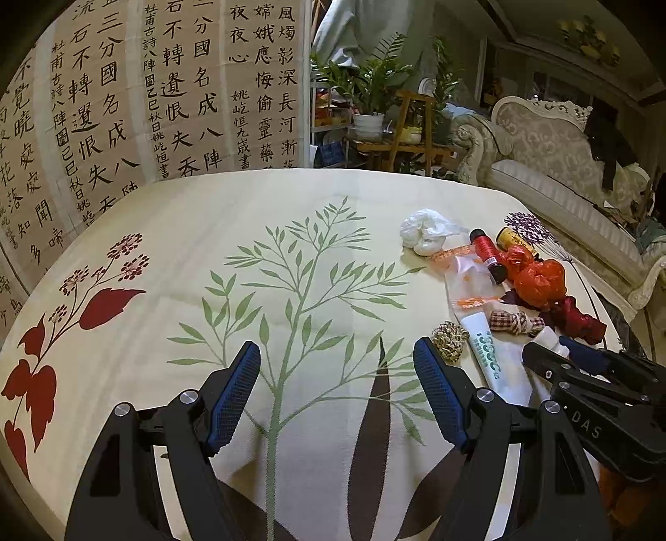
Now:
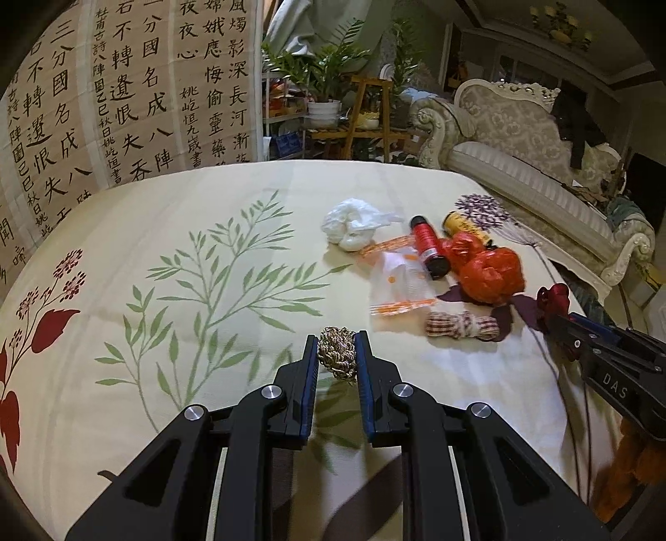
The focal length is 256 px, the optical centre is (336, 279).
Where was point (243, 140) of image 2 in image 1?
[291, 147]
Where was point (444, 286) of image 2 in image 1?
[501, 291]
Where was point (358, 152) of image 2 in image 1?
[400, 165]
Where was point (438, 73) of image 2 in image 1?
[474, 88]
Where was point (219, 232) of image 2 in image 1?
[297, 229]
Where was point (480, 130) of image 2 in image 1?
[516, 148]
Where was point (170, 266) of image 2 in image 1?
[251, 256]
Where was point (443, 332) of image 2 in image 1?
[504, 326]
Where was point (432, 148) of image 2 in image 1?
[470, 165]
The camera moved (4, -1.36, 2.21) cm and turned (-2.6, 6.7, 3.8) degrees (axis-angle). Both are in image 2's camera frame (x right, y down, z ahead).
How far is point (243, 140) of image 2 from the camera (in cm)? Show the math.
Same point in image 1: (291, 147)
Lens distortion: too large to triangulate
Estimated depth ~ 84.3 cm
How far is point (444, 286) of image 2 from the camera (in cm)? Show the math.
Same point in image 1: (501, 291)
Lens distortion: too large to triangulate
Estimated depth ~ 19.3 cm
